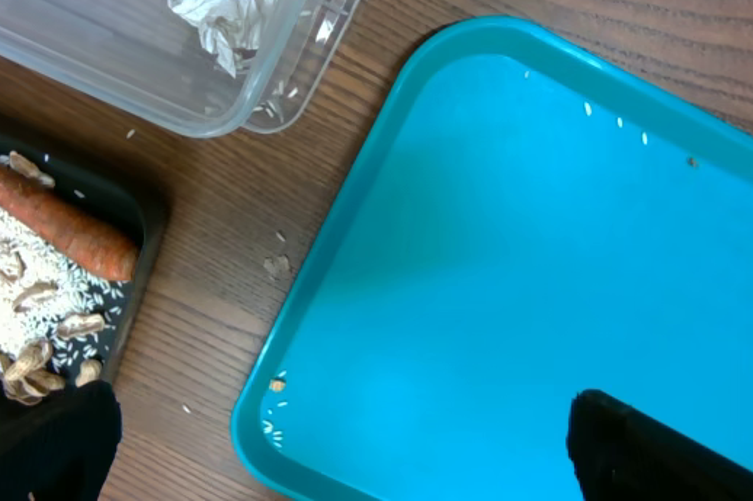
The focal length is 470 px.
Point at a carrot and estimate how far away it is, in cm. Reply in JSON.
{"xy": [85, 238], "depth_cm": 25.0}
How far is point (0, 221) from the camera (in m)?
0.277
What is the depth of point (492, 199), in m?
0.254
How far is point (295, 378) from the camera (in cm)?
29.6
